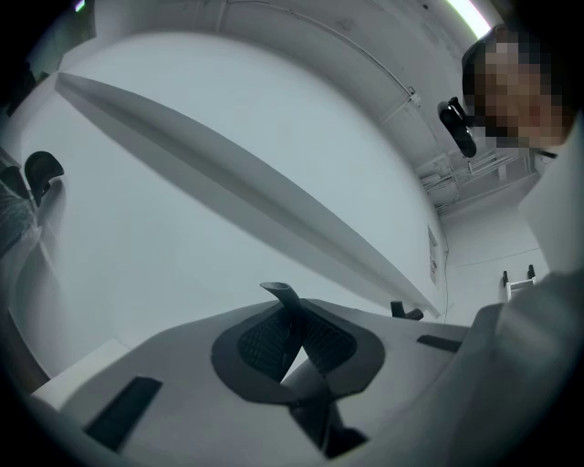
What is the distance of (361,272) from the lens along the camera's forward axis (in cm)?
66.4

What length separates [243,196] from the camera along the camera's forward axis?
1.571ft

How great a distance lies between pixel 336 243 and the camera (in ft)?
1.980

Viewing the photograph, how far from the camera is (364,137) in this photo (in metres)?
0.723

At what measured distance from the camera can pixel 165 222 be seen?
345mm

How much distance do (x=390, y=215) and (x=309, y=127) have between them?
0.563m

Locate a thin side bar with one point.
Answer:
(281, 296)

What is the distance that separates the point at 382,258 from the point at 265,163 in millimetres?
593

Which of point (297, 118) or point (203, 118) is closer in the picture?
point (203, 118)

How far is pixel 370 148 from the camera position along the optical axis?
718mm

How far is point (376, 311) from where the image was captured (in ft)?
2.190

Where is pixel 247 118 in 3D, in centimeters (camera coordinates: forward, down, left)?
(36.3, -38.2, 14.6)

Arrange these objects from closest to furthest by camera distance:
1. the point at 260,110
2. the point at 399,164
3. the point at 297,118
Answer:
the point at 260,110 < the point at 297,118 < the point at 399,164

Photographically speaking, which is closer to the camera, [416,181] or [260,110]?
[260,110]

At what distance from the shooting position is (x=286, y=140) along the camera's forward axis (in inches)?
16.01

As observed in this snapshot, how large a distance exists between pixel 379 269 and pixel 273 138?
767 millimetres

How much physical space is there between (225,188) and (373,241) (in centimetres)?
59.2

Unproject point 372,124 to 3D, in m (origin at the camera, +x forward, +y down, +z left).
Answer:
(0.927, -0.972, -0.713)
